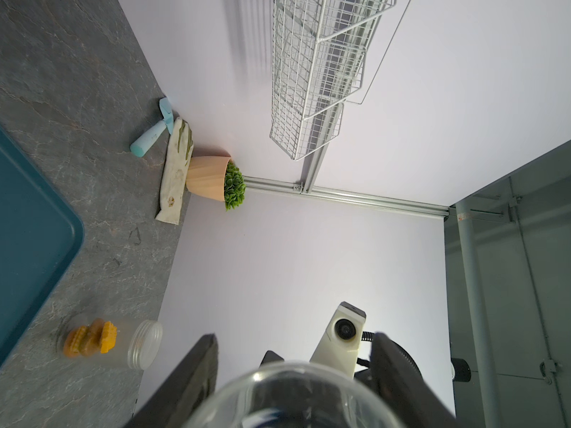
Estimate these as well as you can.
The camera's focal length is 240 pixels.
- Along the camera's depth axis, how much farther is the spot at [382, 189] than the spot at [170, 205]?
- 19.8 centimeters.
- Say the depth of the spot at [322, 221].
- 87.2 centimeters.
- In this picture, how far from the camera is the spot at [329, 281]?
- 81.2 centimeters.
